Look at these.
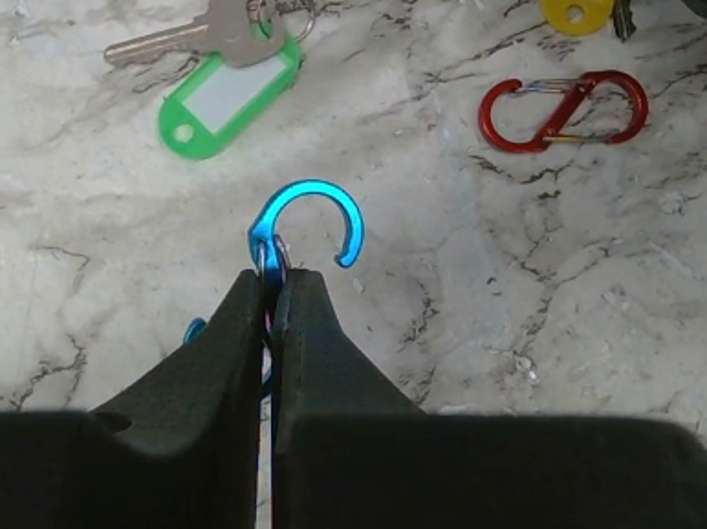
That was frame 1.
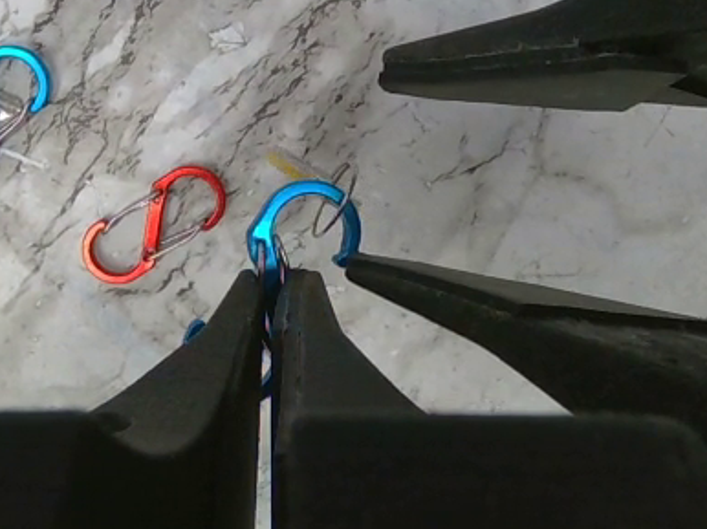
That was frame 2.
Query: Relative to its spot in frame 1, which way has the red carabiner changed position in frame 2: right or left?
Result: Left
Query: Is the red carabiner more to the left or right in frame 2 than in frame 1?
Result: Left
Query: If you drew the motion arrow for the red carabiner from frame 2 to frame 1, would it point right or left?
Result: Right
